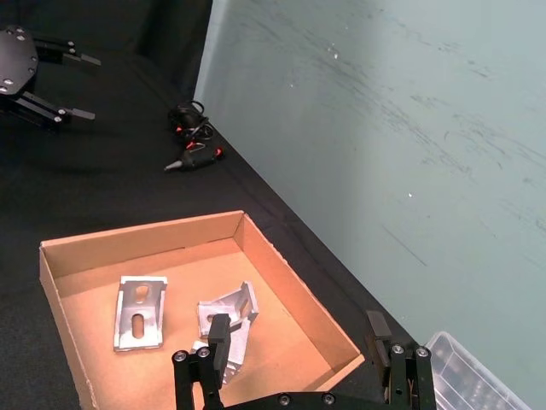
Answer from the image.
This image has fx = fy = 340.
Q1. How far back from the lens is the surface at (33, 366)?
A1. 22.5 centimeters

Q2. How far is the surface at (386, 103) from me, looking through this camera?
A2. 66.6 centimeters

Q3. From the camera, how far is the surface at (313, 257)?
A3. 44.2 centimeters

Q4. How far apart are the surface at (33, 366) and the surface at (313, 257) in real space, point to point?
A4. 30.8 centimeters

Q5. Which one is farther, camera-wise: the surface at (350, 315) or the surface at (43, 325)?
A5. the surface at (350, 315)

